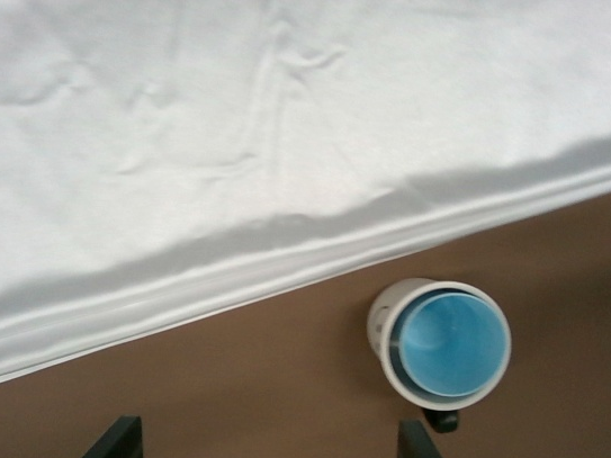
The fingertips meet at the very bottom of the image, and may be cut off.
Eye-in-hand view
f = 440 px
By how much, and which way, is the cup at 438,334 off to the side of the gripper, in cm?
Right by 13.4 centimeters
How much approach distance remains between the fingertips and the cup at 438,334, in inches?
8.7 inches
